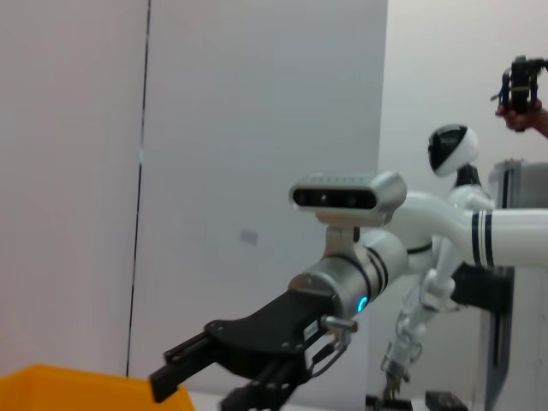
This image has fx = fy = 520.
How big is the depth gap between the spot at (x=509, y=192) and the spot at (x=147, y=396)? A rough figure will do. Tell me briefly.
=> Roughly 138 cm.
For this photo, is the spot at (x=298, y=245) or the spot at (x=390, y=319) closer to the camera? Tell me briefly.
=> The spot at (x=298, y=245) is closest.
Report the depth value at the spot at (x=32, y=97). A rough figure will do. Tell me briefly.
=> Around 64 cm.
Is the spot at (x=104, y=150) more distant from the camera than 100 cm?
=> No
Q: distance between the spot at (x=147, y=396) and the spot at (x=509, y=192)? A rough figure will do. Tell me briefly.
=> 173 cm or so.
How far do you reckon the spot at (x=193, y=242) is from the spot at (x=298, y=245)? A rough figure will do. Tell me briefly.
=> The distance is about 18 cm.
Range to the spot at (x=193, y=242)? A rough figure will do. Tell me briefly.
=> The spot at (x=193, y=242) sits about 89 cm away.
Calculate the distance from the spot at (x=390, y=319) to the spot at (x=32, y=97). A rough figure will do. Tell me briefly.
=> My estimate is 217 cm.
